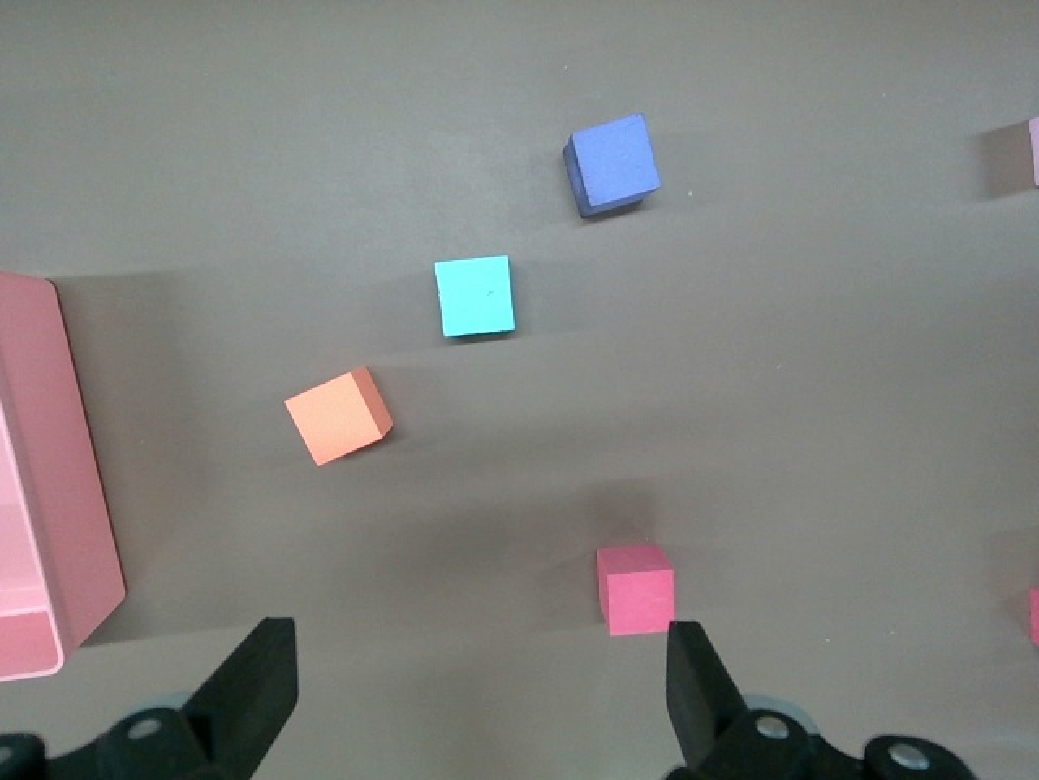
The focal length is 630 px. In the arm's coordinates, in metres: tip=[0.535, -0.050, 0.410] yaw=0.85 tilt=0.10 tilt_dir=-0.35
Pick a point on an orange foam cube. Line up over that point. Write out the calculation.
Orange foam cube: pixel (341, 415)
Where the gripper would land: (496, 383)
Gap right in the image ≈ -0.125 m
Gap up in the image ≈ -0.012 m
Image right, in the arm's axes = (cos(yaw), sin(yaw)) = (cos(0.85), sin(0.85)) = (0.660, 0.751)
Image up, in the arm's axes = (-sin(yaw), cos(yaw)) = (-0.751, 0.660)
Move = gap right × image right + gap up × image up = -0.125 × (0.660, 0.751) + (-0.012) × (-0.751, 0.660) = (-0.073, -0.102) m
Goal = tip + move = (0.535, -0.050) + (-0.073, -0.102) = (0.462, -0.152) m
Length of the move = √((-0.073)² + (-0.102)²) = 0.125 m
Lined up already (within 0.02 m)? 0.125 ≥ 0.02, so no
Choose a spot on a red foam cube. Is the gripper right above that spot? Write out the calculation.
Red foam cube: pixel (637, 576)
Where the gripper would land: (496, 383)
Gap right in the image ≈ 0.118 m
Gap up in the image ≈ -0.162 m
Image right, in the arm's axes = (cos(yaw), sin(yaw)) = (cos(0.85), sin(0.85)) = (0.660, 0.751)
Image up, in the arm's axes = (-sin(yaw), cos(yaw)) = (-0.751, 0.660)
Move = gap right × image right + gap up × image up = 0.118 × (0.660, 0.751) + (-0.162) × (-0.751, 0.660) = (0.200, -0.018) m
Goal = tip + move = (0.535, -0.050) + (0.200, -0.018) = (0.735, -0.068) m
Length of the move = √(0.200² + (-0.018)²) = 0.201 m
Lined up (within 0.02 m)? 0.201 ≥ 0.02, so no
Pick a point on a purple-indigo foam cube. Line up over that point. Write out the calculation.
Purple-indigo foam cube: pixel (611, 166)
Where the gripper would land: (496, 383)
Gap right in the image ≈ 0.095 m
Gap up in the image ≈ 0.178 m
Image right, in the arm's axes = (cos(yaw), sin(yaw)) = (cos(0.85), sin(0.85)) = (0.660, 0.751)
Image up, in the arm's axes = (-sin(yaw), cos(yaw)) = (-0.751, 0.660)
Move = gap right × image right + gap up × image up = 0.095 × (0.660, 0.751) + 0.178 × (-0.751, 0.660) = (-0.071, 0.189) m
Goal = tip + move = (0.535, -0.050) + (-0.071, 0.189) = (0.464, 0.139) m
Length of the move = √((-0.071)² + 0.189²) = 0.202 m
Lined up already (within 0.02 m)? 0.202 ≥ 0.02, so no
